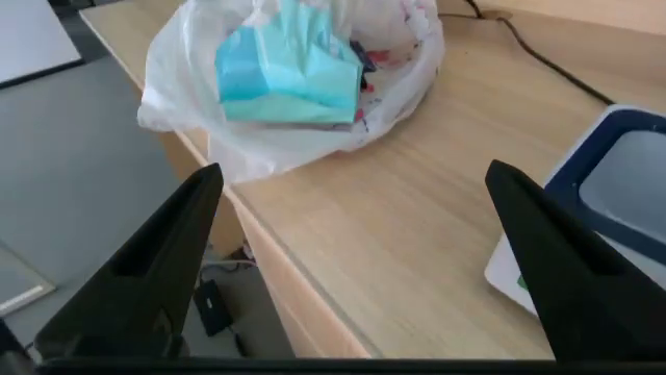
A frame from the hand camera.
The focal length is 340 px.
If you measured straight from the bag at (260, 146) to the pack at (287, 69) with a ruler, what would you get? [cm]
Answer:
5.5
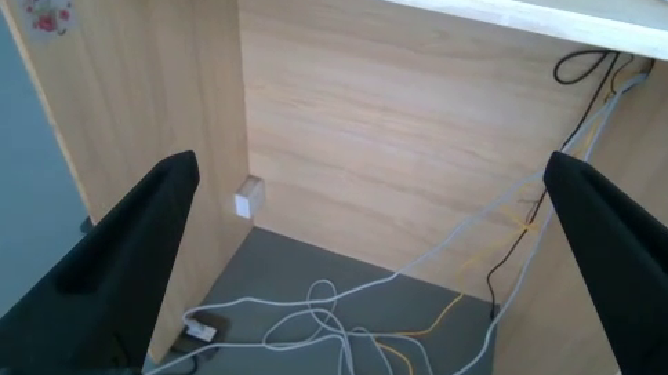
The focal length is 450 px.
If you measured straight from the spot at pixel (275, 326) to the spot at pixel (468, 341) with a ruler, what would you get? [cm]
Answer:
48.4
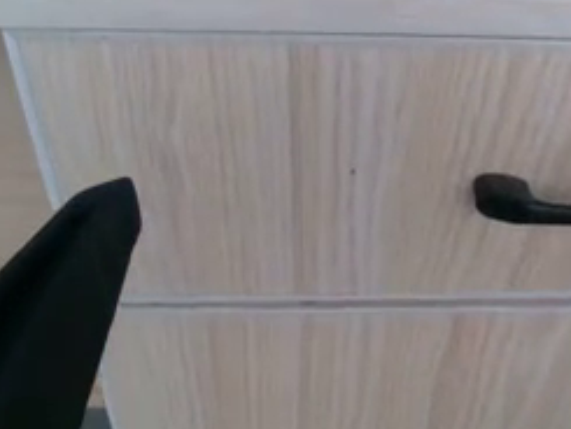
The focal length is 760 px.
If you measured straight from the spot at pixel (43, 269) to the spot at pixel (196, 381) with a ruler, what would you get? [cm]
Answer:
27.1
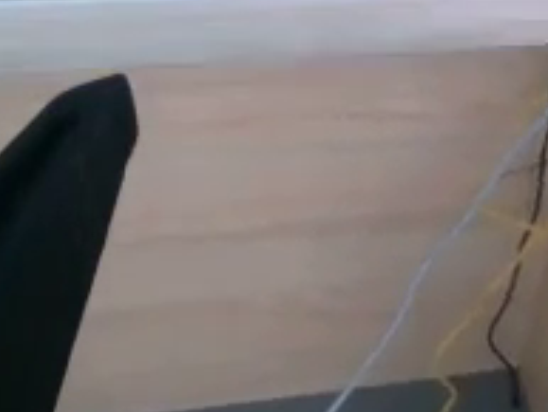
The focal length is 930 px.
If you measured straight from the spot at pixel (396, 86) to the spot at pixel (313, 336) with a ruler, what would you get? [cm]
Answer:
37.8
